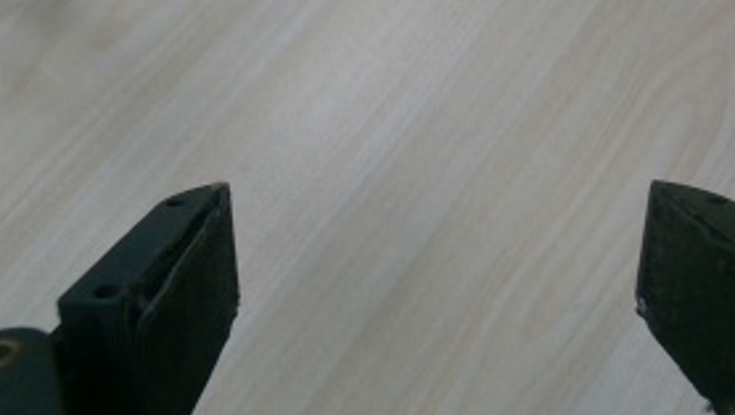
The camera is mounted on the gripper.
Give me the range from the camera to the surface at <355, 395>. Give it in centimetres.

18 centimetres.

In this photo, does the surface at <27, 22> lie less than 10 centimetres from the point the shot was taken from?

No.

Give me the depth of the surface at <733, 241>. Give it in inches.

3 inches.

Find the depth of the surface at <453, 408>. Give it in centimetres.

18 centimetres.

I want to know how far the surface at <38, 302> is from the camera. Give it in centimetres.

19 centimetres.

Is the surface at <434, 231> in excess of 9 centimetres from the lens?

Yes.

